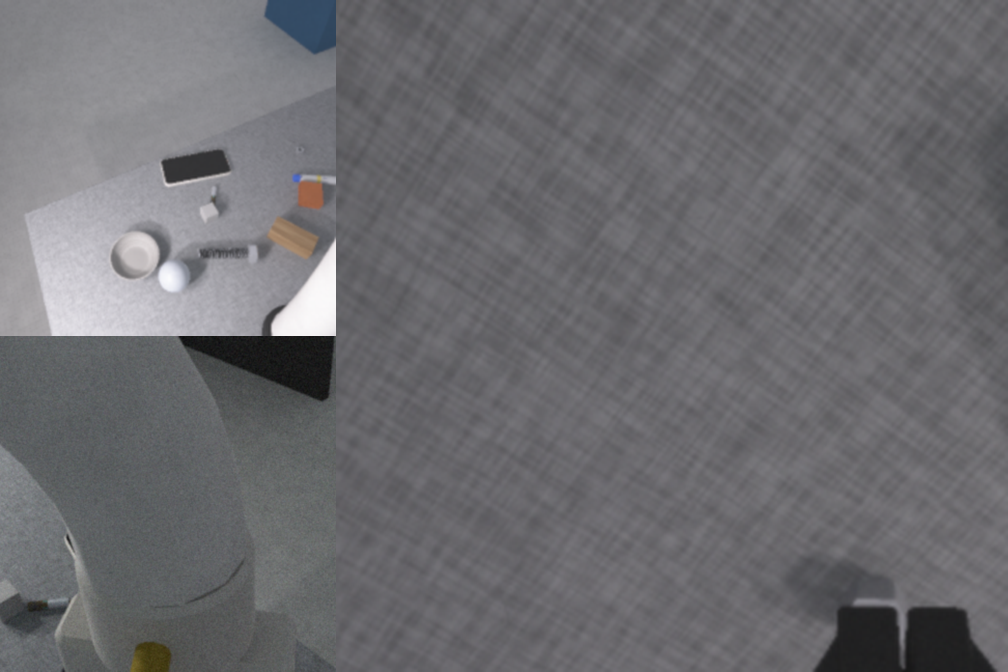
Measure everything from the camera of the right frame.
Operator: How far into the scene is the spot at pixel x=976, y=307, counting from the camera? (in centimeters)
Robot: It's roughly 25.8 centimeters from the lens.
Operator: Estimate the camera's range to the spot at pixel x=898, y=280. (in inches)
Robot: Roughly 10.2 inches from the viewpoint.
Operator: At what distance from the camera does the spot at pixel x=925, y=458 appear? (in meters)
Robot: 0.275 meters, roughly.
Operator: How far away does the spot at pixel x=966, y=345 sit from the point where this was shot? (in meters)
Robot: Roughly 0.262 meters from the viewpoint.
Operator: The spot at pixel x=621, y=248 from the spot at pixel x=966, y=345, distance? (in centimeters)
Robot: That's roughly 7.9 centimeters.
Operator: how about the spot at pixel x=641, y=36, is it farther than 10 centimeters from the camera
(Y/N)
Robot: Y
